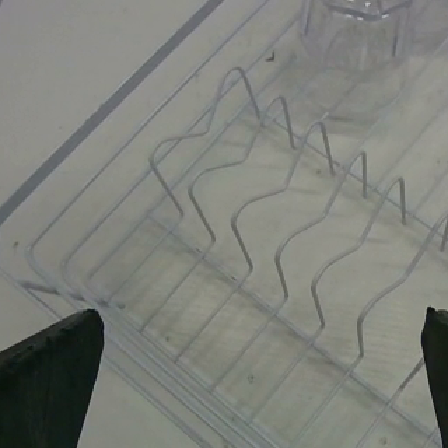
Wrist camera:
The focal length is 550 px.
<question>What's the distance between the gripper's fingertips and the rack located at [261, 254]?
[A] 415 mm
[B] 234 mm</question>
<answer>[B]</answer>
